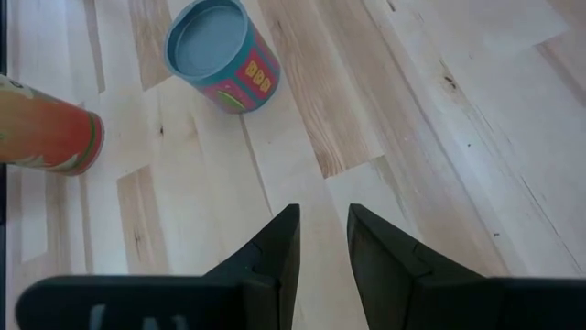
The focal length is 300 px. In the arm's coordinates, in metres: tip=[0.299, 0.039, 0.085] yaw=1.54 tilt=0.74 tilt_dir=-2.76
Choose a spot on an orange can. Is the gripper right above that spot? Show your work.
Orange can: at (50, 133)
Where the gripper would land: (362, 237)
Error right in the image: about -0.236 m
Error up in the image: about 0.084 m
Image right, in the arm's axes = (cos(yaw), sin(yaw)) = (cos(1.54), sin(1.54)) = (0.031, 1.000)
Image up, in the arm's axes = (-sin(yaw), cos(yaw)) = (-1.000, 0.031)
Move = error right * image right + error up * image up = -0.236 * (0.031, 1.000) + 0.084 * (-1.000, 0.031) = (-0.091, -0.233) m
Goal = tip + move = (0.299, 0.039) + (-0.091, -0.233) = (0.208, -0.194) m
Length of the move = sqrt((-0.091)^2 + (-0.233)^2) = 0.250 m
Lined up (within 0.02 m)? 0.250 >= 0.02, so no
